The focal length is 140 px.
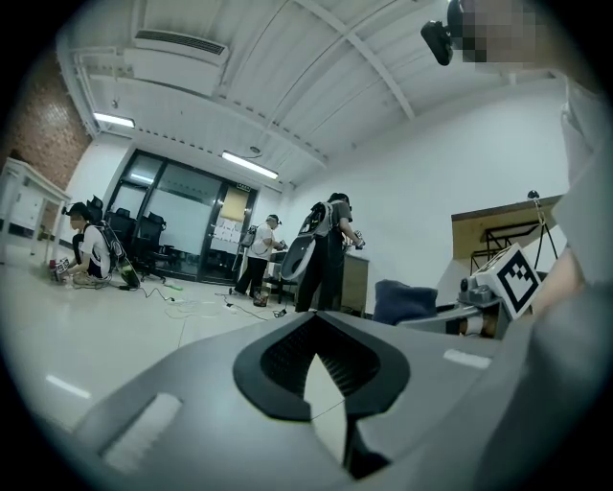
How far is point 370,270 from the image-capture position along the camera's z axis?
5.256 ft

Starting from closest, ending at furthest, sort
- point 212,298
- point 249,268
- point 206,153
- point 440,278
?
point 440,278, point 212,298, point 249,268, point 206,153

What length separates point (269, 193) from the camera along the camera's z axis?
12.218 feet

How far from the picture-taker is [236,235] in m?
3.292

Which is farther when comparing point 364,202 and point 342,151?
point 342,151

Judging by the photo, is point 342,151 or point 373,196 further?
point 342,151

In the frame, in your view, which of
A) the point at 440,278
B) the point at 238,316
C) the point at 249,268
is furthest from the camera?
the point at 249,268

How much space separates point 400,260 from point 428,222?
0.475 metres

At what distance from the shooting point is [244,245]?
2198 millimetres

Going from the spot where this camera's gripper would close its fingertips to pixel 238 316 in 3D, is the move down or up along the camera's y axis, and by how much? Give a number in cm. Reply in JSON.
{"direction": "down", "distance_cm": 66.1}

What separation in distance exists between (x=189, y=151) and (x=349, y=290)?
14.054 feet

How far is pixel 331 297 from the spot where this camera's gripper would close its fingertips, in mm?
1283

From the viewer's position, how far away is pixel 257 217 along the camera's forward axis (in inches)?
135.85

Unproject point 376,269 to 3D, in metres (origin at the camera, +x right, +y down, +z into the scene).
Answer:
(0.760, 0.304, 1.543)

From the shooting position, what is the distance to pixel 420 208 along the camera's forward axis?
1287 millimetres

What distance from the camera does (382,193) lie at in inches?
66.39

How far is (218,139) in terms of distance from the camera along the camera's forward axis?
7.721 feet

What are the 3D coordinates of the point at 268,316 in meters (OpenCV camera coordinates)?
(-0.439, 0.786, 1.413)

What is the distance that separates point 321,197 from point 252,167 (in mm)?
1508

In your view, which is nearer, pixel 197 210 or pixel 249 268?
pixel 249 268

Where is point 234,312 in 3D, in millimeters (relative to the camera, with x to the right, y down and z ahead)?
(-795, 725, 1336)

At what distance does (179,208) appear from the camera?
2.563 meters

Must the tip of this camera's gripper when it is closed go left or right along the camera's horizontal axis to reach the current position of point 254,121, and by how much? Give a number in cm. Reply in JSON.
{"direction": "left", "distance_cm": 90.3}

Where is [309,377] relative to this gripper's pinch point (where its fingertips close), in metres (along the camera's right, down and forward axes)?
(-0.008, 0.584, 0.431)

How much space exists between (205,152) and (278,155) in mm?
1754

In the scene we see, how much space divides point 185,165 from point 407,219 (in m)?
4.630

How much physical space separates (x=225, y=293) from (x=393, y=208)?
274.7 cm
